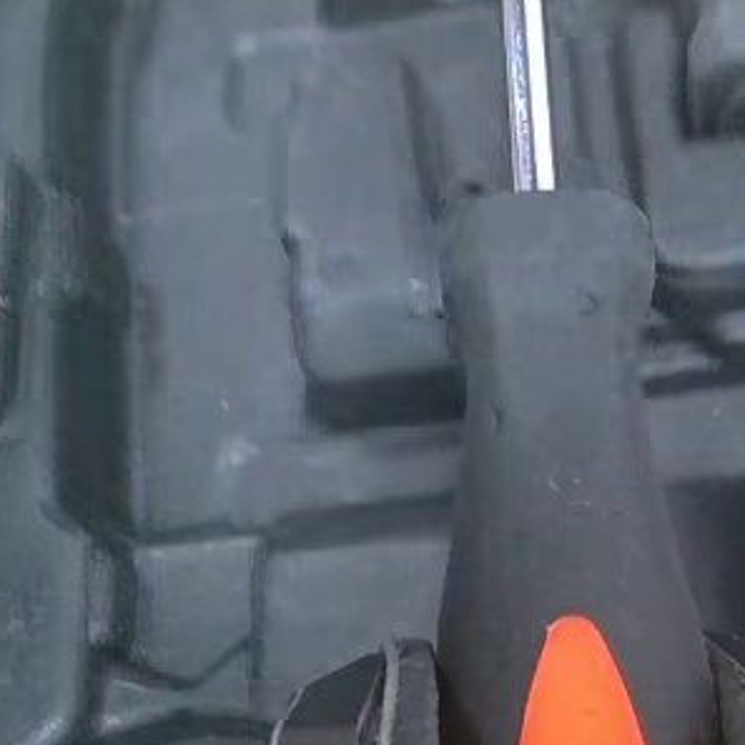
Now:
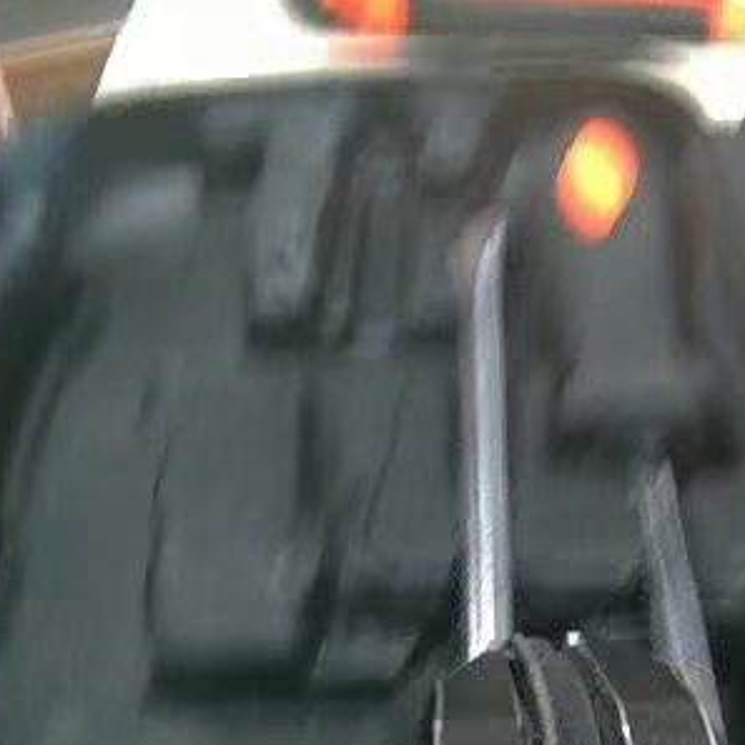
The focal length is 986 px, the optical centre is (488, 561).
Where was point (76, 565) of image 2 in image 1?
[209, 296]
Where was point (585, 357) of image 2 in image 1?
[712, 3]
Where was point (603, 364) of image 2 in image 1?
[732, 11]
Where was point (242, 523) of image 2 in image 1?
[371, 241]
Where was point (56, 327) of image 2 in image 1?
[116, 21]
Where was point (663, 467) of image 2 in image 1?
out of view
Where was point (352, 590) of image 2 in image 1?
hidden
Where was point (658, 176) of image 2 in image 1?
out of view
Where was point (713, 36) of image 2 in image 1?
out of view
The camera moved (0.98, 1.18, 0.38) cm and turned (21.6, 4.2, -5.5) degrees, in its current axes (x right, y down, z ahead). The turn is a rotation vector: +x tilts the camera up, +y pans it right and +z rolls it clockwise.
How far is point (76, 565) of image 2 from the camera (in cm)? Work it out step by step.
In image 1: (209, 296)
Lens distortion: small
Corrected for the turn = (209, 296) rotated by (-21.6, -4.2, 5.5) degrees = (148, 644)
Parallax in y = 644 - 565 = 79 px
Pixels from centre = 644 - 561 = 83 px
Depth = (focal length * move down - pixels from centre * move ahead) / parallax = (986 * 1.18 - 83 * 0.38) / 79 = (1163.48 - 31.54) / 79 = 1131.94 / 79 = 14.3 cm
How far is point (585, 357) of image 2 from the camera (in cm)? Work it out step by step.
In image 1: (712, 3)
Lens distortion: small
Corrected for the turn = (712, 3) rotated by (-21.6, -4.2, 5.5) degrees = (644, 445)
Parallax in y = 445 - 357 = 88 px
Pixels from centre = 445 - 561 = -116 px
Depth = (focal length * move down - pixels from centre * move ahead) / parallax = (986 * 1.18 - (-116) * 0.38) / 88 = (1163.48 - (-44.08)) / 88 = 1207.56 / 88 = 13.7 cm
